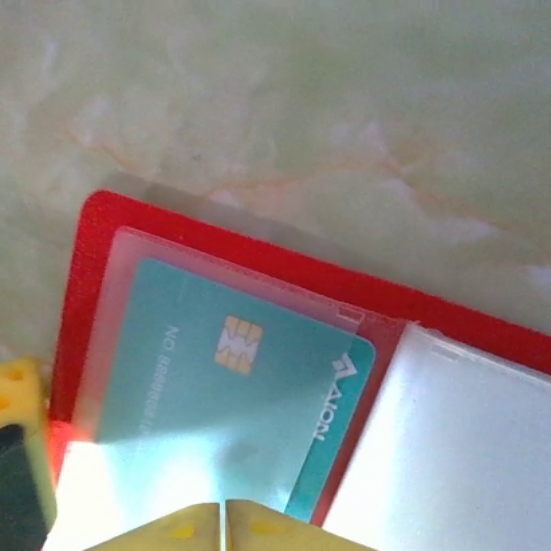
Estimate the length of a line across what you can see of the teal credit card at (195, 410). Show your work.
True size ≈ 5.6 cm
Edge pixels: (110, 379), (333, 461)
Size in pixels = sqrt((333 - 110)^2 + (461 - 379)^2) = 238 px
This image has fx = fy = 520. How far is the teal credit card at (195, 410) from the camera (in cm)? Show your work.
Depth = focal length * true size / size in pixels = 520 * 5.6 / 238 = 12.2 cm
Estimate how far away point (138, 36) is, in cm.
11.7
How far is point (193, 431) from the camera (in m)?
0.123
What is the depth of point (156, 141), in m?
0.118
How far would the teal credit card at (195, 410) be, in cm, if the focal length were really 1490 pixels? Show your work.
Depth = focal length * true size / size in pixels = 1490 * 5.6 / 238 = 35.1 cm
